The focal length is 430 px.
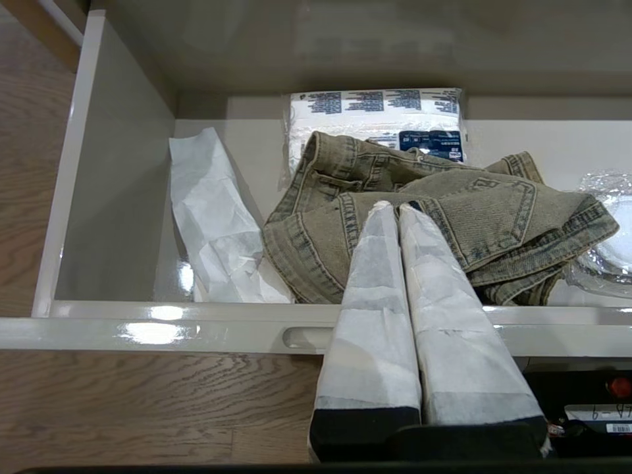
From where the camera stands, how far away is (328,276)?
0.360 metres

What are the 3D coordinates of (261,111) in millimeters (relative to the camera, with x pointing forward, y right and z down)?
(528, -65, -150)

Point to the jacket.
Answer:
(435,224)

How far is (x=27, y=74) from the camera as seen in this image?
1075mm

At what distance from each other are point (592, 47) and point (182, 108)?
45.4cm

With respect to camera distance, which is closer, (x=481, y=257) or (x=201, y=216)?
(x=481, y=257)

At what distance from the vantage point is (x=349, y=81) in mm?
496

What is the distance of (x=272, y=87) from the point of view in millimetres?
515

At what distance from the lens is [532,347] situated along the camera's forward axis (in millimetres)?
257

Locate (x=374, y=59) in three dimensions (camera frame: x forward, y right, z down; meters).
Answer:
(0.451, 0.062, -0.186)

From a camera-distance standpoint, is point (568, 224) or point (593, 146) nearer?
point (568, 224)

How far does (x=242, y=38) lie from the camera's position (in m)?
0.430

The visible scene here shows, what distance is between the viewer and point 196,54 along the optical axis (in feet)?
1.509

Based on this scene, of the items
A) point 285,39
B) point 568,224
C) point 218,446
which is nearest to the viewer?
point 568,224

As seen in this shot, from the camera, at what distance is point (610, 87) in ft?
1.544

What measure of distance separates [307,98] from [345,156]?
0.116 meters

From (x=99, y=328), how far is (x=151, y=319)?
3.4 cm

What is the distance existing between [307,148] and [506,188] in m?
0.195
